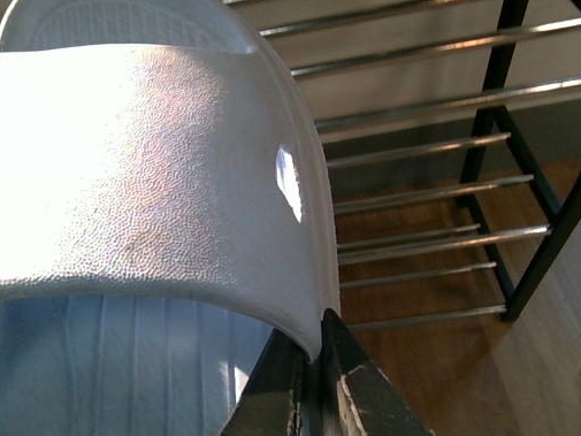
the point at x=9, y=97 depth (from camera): 3.6 inches
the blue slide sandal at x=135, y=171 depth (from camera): 3.1 inches
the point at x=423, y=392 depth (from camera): 22.6 inches
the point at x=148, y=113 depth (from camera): 3.4 inches
